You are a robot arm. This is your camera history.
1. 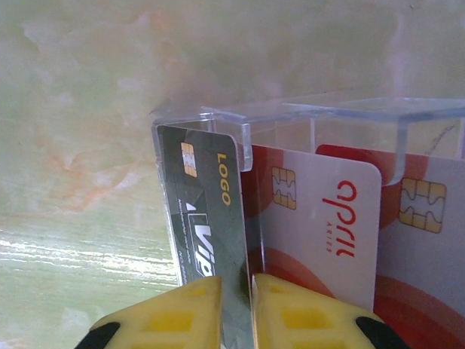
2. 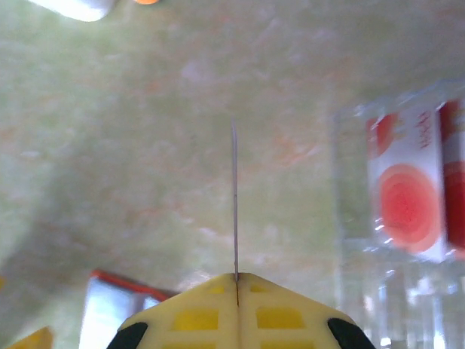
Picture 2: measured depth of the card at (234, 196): 10 inches.
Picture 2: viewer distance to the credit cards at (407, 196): 7 inches.
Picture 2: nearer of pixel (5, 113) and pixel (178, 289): Pixel (178, 289).
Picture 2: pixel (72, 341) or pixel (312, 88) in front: Pixel (312, 88).
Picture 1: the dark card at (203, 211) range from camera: 4 inches.
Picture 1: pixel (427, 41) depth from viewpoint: 5 inches.
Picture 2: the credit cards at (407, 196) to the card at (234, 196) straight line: 5 inches.
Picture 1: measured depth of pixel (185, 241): 5 inches.
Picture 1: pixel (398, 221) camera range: 3 inches.
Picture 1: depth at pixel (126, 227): 5 inches.
